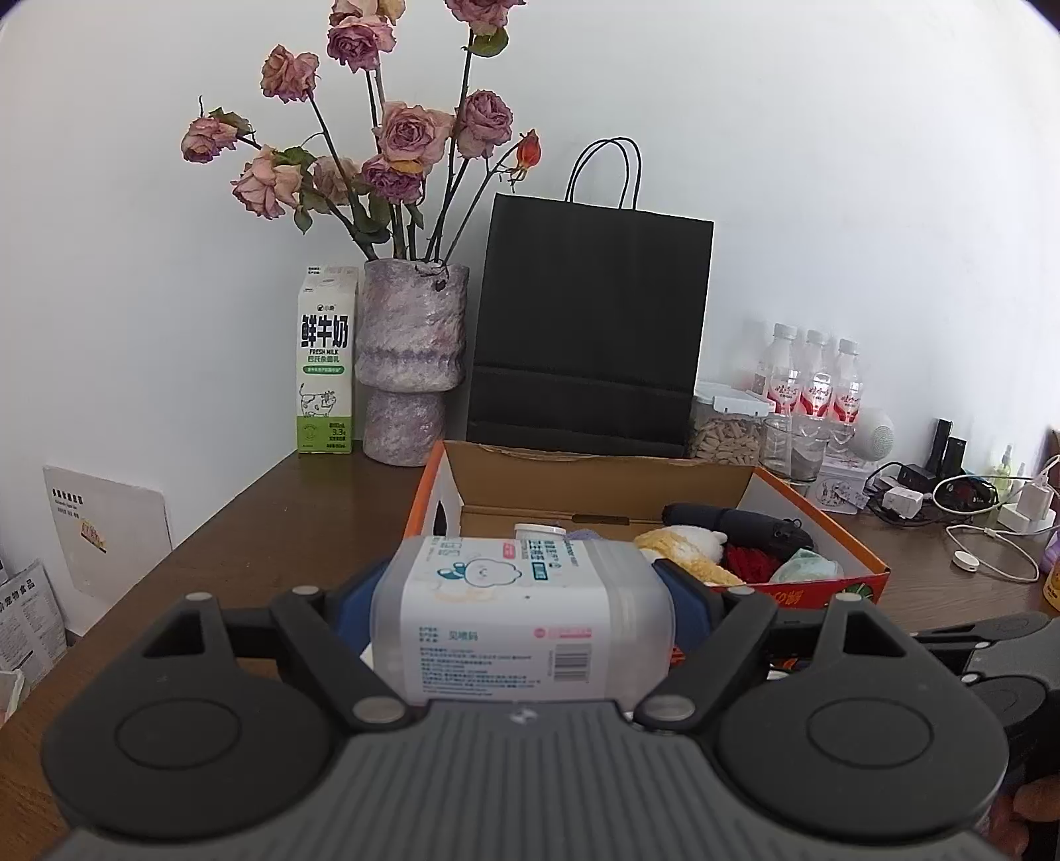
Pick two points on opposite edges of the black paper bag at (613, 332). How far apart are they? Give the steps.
Physical size ≈ 25.4 cm
Opposite edges: (478, 317), (700, 342)
Apparent size = √((700 - 478)² + (342 - 317)²) = 223 px
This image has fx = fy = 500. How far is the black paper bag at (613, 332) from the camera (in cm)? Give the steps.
Distance from the camera = focal length × physical size / apparent size = 500 × 25.4 / 223 = 57.0 cm
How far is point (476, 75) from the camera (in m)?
0.547
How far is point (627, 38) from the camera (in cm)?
52.5
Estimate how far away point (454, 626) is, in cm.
9.6
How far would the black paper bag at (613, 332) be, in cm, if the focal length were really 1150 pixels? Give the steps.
Distance from the camera = focal length × physical size / apparent size = 1150 × 25.4 / 223 = 131.0 cm
